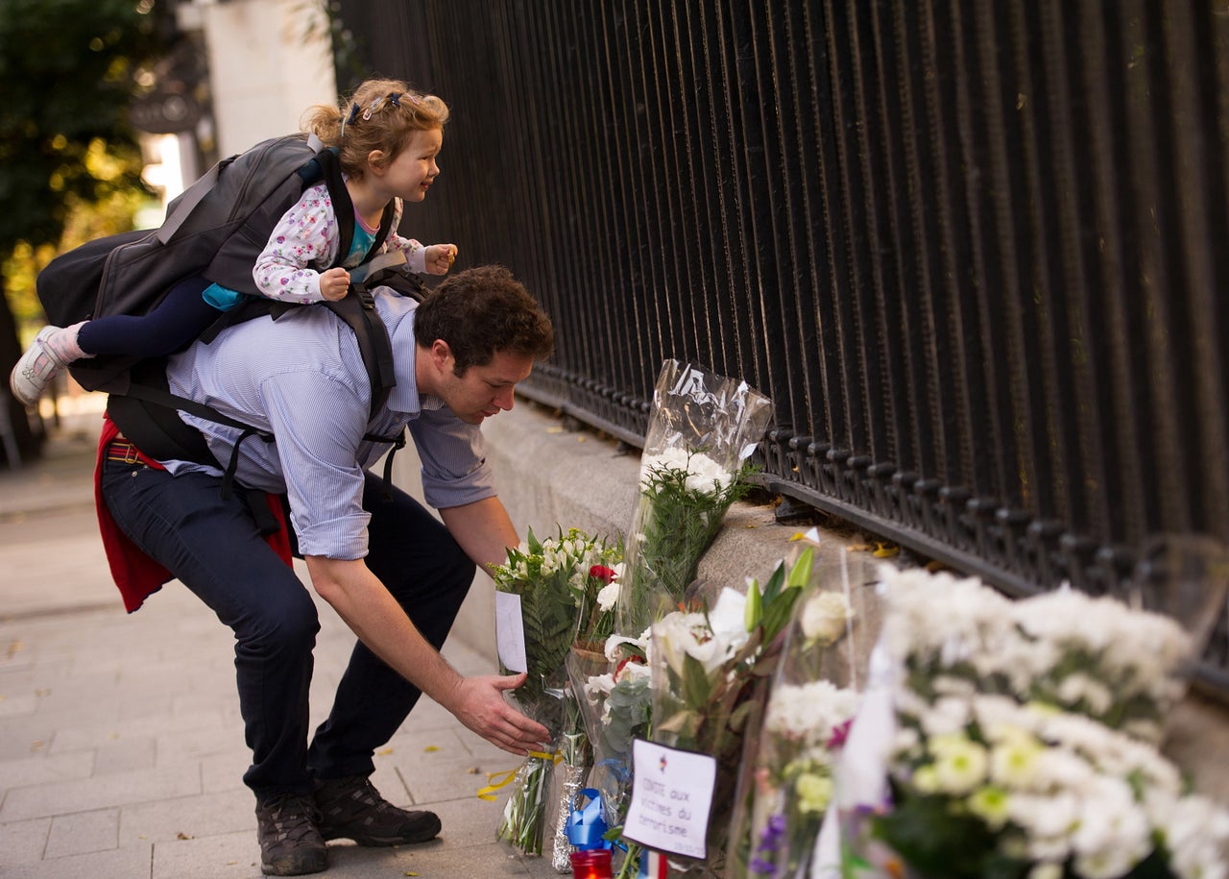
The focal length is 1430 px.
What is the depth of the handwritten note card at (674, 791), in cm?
279.3
